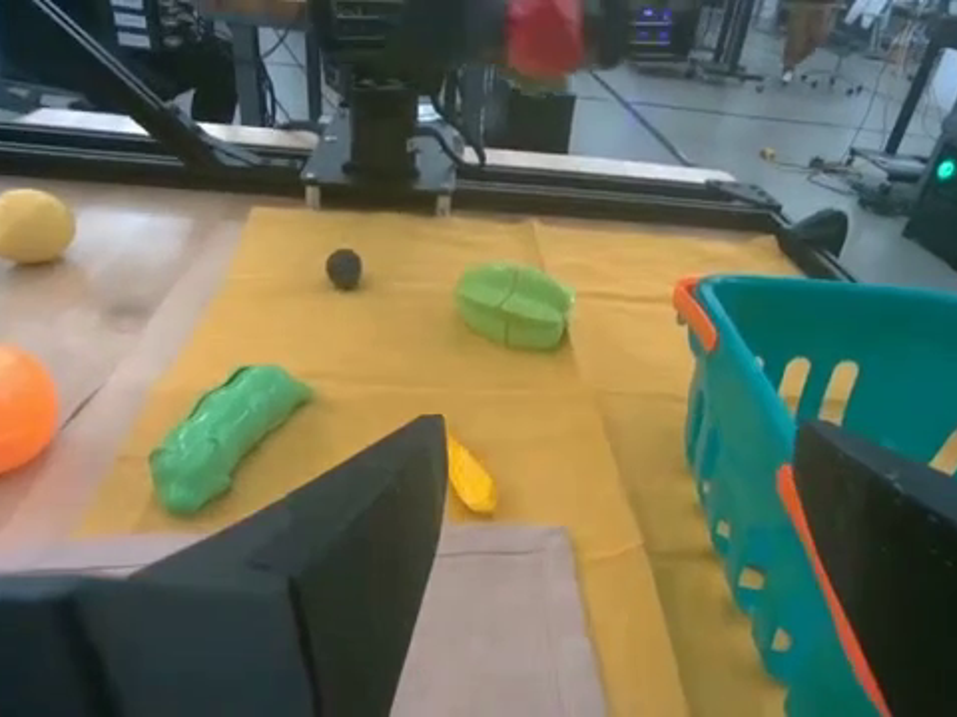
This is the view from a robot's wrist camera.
Tell me the actual length of the bumpy green vegetable at <244, 409>.
1. 0.054 m
2. 0.079 m
2.
Compare the depth of the basket at <948, 359> and the small black ball at <345, 261>; which is closer to the camera?
1. the basket
2. the small black ball
1.
Looking at the picture, what's the actual width of the bumpy green vegetable at <244, 409>?
1. 0.285 m
2. 0.028 m
3. 0.132 m
4. 0.061 m
2.
Distance of the bumpy green vegetable at <244, 409> from the lens?
1. 0.283 m
2. 0.167 m
1.
